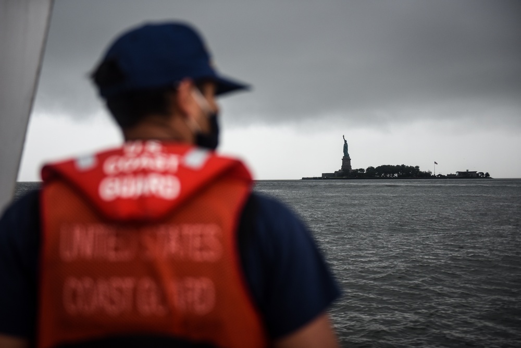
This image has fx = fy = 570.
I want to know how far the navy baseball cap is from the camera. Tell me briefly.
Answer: Measured from the camera, the navy baseball cap is 913 millimetres away.
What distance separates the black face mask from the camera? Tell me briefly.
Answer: Seen from the camera, the black face mask lies at a depth of 998 millimetres.
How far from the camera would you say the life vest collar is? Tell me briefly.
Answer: The life vest collar sits 849 millimetres from the camera.
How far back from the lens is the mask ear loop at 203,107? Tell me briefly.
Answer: The mask ear loop at 203,107 has a depth from the camera of 964 millimetres.
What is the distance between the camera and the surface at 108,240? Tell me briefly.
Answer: From the lens, the surface at 108,240 is about 858 millimetres away.
